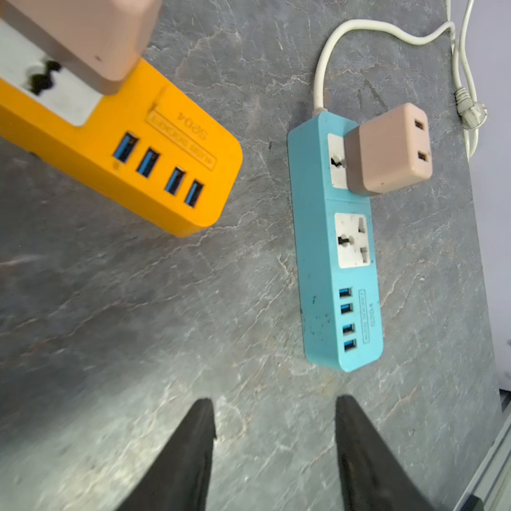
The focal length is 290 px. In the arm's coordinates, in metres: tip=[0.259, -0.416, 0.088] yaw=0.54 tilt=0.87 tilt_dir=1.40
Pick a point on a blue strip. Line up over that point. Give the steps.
Blue strip: at (338, 274)
Spot straight below the gripper: (183, 374)
Offset right in the image ≈ 0.086 m
Offset up in the image ≈ 0.050 m
Image right, in the arm's axes = (cos(yaw), sin(yaw)) = (cos(0.54), sin(0.54)) = (0.858, 0.514)
Image up, in the arm's axes = (-sin(yaw), cos(yaw)) = (-0.514, 0.858)
Move = offset right * image right + offset up * image up = 0.086 * (0.858, 0.514) + 0.050 * (-0.514, 0.858) = (0.048, 0.087) m
Target = tip + move = (0.259, -0.416) + (0.048, 0.087) = (0.307, -0.329) m
Length of the move = sqrt(0.048^2 + 0.087^2) = 0.099 m
Already lined up (within 0.02 m)? 0.099 >= 0.02, so no
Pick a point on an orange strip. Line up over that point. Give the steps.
Orange strip: at (103, 132)
Spot straight below the gripper: (183, 374)
Offset right in the image ≈ -0.048 m
Offset up in the image ≈ 0.095 m
Image right, in the arm's axes = (cos(yaw), sin(yaw)) = (cos(0.54), sin(0.54)) = (0.858, 0.514)
Image up, in the arm's axes = (-sin(yaw), cos(yaw)) = (-0.514, 0.858)
Move = offset right * image right + offset up * image up = -0.048 * (0.858, 0.514) + 0.095 * (-0.514, 0.858) = (-0.090, 0.057) m
Target = tip + move = (0.259, -0.416) + (-0.090, 0.057) = (0.169, -0.359) m
Length of the move = sqrt((-0.090)^2 + 0.057^2) = 0.107 m
Already lined up (within 0.02 m)? 0.107 >= 0.02, so no
